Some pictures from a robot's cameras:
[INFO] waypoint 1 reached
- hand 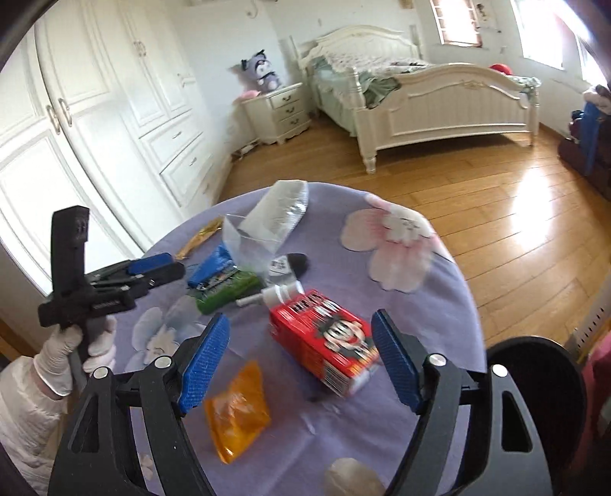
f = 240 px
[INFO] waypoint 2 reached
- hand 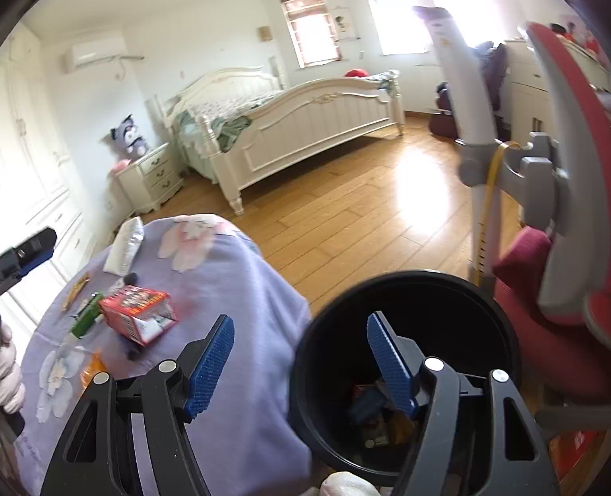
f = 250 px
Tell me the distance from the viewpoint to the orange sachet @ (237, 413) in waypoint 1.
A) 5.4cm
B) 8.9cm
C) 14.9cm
C) 14.9cm
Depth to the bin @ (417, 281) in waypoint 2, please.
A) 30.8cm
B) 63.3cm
A) 30.8cm
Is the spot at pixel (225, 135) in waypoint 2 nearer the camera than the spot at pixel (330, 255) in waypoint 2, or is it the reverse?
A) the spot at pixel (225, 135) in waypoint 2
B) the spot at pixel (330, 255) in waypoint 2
B) the spot at pixel (330, 255) in waypoint 2
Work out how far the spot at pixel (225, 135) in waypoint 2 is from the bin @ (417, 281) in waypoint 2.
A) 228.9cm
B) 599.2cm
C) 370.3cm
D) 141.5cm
D) 141.5cm
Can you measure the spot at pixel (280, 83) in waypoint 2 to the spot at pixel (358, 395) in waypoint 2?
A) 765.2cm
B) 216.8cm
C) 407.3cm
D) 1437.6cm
C) 407.3cm
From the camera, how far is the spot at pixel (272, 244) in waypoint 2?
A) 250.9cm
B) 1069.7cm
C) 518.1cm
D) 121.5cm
D) 121.5cm
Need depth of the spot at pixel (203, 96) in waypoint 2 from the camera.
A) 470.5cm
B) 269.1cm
B) 269.1cm
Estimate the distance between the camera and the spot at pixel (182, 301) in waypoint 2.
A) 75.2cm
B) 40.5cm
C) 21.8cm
C) 21.8cm
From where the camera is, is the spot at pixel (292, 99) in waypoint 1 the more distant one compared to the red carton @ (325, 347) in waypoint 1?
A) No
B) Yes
B) Yes
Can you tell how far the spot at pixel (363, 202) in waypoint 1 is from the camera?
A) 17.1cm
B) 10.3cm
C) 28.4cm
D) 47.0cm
C) 28.4cm
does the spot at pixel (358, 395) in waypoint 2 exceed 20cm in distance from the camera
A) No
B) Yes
B) Yes
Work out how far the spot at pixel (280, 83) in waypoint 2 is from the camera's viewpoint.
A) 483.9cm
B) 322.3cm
B) 322.3cm
